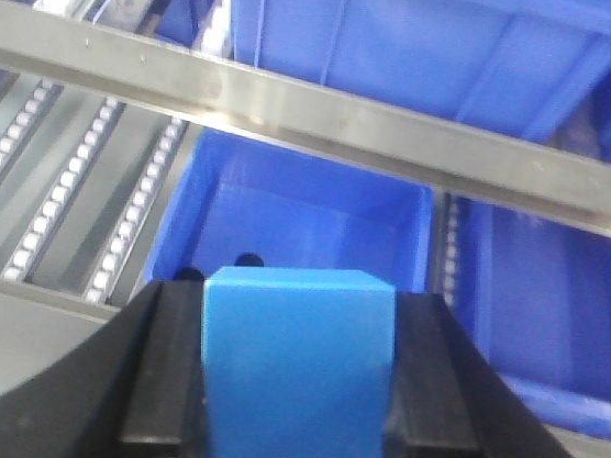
I'm wondering how far the blue block at (297, 387) is from pixel (390, 360). Report lengths in centimetres. A rough figure will do. Return JSON.
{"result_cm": 2}

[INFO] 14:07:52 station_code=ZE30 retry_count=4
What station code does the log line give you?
ZE30

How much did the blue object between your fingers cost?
Can't tell from the photo.

What depth would a depth sensor at the camera report for pixel (176, 68)? Report lengths in centimetres. A rough figure will do. Return JSON.
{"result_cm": 51}

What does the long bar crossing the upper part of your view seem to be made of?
It seems to be made of metal.

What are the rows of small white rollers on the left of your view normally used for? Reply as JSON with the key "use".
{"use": "letting items roll or slide along easily"}

